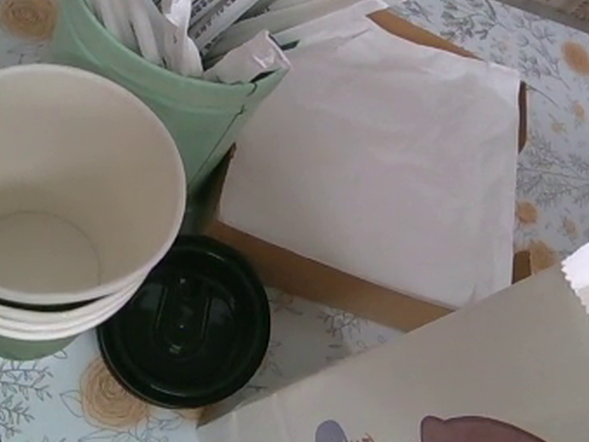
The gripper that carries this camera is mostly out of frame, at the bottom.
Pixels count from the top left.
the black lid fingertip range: 29 cm.
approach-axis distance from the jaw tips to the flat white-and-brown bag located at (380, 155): 34 cm.
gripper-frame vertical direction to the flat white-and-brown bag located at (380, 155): Down.
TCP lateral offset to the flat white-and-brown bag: 4 cm right.
